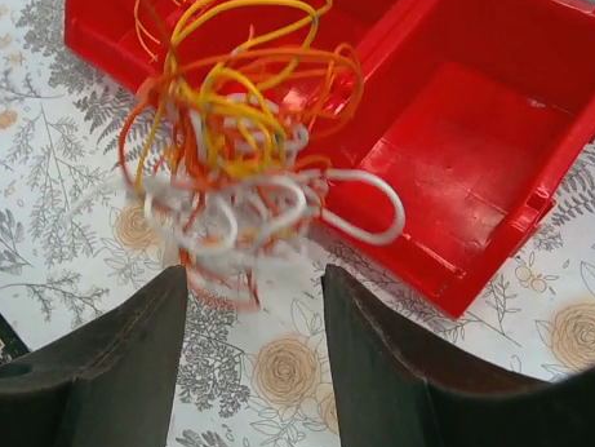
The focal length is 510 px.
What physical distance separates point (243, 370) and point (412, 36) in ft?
0.73

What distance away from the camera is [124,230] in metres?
0.36

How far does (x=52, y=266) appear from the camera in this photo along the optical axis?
0.35m

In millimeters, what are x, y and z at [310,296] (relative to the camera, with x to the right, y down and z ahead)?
(8, 46, 323)

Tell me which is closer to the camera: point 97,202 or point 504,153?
point 504,153

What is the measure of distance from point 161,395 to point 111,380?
41mm

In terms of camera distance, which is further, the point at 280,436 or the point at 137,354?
the point at 280,436

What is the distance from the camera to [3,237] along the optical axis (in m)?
0.37

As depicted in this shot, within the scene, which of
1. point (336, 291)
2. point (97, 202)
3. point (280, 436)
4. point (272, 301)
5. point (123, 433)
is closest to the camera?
point (123, 433)

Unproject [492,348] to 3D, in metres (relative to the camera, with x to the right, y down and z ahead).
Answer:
(0.111, 0.071, 0.299)

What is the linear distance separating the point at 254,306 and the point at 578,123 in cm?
20.6

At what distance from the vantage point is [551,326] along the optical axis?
0.30 m

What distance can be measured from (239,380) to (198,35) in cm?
22.5

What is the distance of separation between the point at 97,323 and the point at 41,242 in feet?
1.00

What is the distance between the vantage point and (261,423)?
0.976 ft

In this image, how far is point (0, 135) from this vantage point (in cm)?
40.9

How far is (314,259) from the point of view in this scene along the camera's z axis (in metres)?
0.33

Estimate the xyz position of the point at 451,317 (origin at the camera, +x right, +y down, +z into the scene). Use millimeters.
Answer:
(82, 50, 280)

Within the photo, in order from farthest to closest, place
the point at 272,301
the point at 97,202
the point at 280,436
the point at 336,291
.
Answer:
the point at 97,202 > the point at 272,301 > the point at 280,436 > the point at 336,291

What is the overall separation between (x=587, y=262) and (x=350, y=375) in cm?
25.7

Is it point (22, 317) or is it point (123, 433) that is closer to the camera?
point (123, 433)

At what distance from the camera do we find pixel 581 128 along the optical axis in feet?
0.85

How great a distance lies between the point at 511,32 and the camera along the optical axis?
0.32 metres
